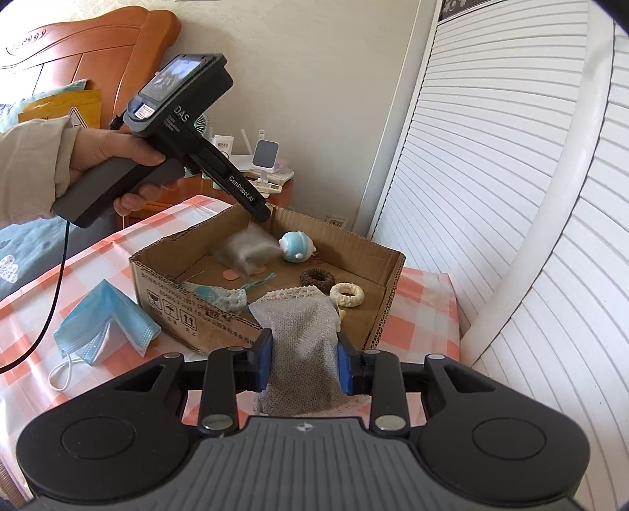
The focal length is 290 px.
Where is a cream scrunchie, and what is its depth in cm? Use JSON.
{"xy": [339, 291], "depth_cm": 39.1}
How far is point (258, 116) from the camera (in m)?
0.923
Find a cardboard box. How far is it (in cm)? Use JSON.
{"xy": [182, 256], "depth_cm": 34.9}
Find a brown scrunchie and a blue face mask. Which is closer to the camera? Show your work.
Brown scrunchie: at (317, 277), depth ≈ 41.0 cm
Blue face mask: at (105, 304), depth ≈ 26.6 cm
Comparison: 26.6 < 41.0
Closer: blue face mask
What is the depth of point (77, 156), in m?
0.166
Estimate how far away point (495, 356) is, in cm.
31.4
